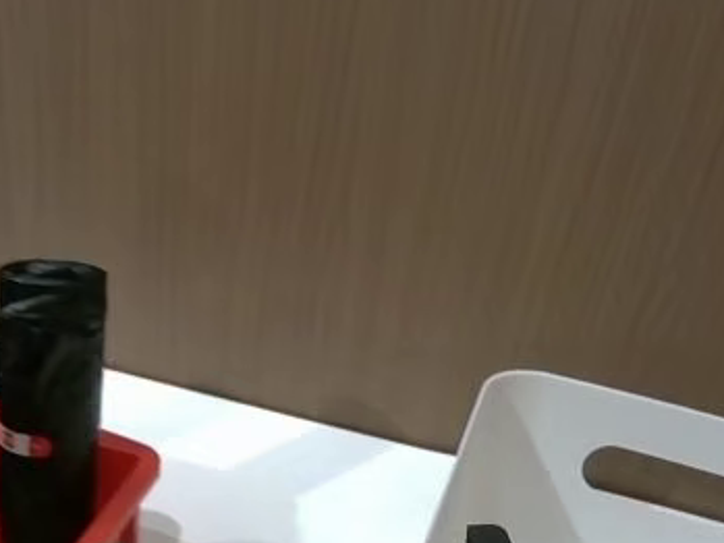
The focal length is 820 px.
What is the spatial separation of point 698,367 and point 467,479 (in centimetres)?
17.4

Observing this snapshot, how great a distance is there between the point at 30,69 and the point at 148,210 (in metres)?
0.11

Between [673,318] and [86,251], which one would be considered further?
[86,251]

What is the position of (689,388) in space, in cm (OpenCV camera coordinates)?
(18.7, 6.8, 48.7)

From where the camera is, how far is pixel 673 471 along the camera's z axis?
503 mm

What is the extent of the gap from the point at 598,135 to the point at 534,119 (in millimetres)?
34

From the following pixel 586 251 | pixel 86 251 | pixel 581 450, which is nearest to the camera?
pixel 581 450

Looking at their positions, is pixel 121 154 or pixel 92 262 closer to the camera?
pixel 121 154

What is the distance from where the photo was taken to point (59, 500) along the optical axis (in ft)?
1.14

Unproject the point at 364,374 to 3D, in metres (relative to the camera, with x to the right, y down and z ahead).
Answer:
(0.000, 0.067, 0.531)

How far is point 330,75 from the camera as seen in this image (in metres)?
0.46

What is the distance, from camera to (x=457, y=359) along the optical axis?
512 mm

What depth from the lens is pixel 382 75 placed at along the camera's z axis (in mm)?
455

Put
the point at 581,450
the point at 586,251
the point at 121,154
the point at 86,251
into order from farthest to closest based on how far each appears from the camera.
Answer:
the point at 86,251 > the point at 121,154 > the point at 586,251 > the point at 581,450

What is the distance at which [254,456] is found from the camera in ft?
1.66

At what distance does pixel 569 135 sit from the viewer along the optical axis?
0.45 metres

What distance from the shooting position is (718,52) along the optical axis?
1.367 ft

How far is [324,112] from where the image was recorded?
0.47 meters

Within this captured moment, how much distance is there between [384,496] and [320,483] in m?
0.04

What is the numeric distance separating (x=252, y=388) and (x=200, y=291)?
0.254 ft

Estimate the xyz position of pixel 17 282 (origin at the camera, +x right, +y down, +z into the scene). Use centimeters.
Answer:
(-14.1, 0.5, 32.1)

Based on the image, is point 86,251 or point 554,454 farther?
point 86,251

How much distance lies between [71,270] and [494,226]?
241 mm
